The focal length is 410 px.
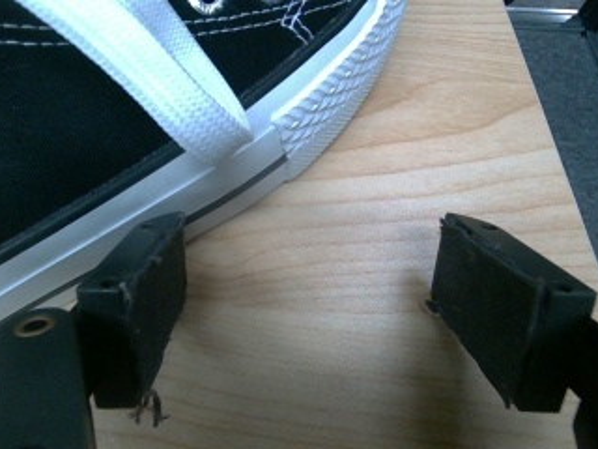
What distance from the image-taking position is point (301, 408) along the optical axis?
0.308 feet

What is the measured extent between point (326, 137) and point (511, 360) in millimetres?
74

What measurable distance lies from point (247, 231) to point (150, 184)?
0.111ft

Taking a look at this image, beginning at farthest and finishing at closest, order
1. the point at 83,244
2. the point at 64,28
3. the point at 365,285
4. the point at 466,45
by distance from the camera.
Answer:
the point at 466,45 → the point at 365,285 → the point at 83,244 → the point at 64,28

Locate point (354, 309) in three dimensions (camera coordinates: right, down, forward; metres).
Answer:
(0.014, 0.022, 0.106)

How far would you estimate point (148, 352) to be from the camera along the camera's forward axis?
68 mm

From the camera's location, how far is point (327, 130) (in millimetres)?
117

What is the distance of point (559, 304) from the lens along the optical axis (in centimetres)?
6.4

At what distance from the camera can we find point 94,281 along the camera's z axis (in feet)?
0.201

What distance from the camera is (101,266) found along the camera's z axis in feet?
0.214

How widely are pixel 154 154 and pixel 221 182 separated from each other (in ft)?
0.060

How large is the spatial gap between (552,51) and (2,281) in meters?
1.271

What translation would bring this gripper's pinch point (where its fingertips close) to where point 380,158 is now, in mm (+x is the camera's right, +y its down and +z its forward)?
(24, -27, 16)

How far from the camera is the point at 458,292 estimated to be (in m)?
0.084

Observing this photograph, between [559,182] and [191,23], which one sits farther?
[559,182]

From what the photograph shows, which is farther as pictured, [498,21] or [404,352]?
[498,21]

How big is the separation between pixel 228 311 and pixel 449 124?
0.094 m

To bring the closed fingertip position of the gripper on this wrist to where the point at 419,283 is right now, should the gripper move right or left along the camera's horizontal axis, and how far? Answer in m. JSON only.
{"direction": "right", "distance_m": 0.031}

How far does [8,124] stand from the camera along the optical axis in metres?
0.072

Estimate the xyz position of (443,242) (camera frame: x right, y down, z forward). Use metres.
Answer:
(0.031, 0.004, 0.090)

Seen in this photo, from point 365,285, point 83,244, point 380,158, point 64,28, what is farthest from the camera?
point 380,158

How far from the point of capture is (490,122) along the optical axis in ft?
0.454

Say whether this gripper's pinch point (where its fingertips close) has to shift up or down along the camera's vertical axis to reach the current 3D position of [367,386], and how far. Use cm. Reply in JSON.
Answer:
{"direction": "down", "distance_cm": 3.2}

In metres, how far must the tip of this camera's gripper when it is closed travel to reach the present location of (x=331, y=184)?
0.023

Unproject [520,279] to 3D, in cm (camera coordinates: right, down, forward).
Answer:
(3.6, 0.9, 6.8)

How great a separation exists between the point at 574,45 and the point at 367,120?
1.214 m
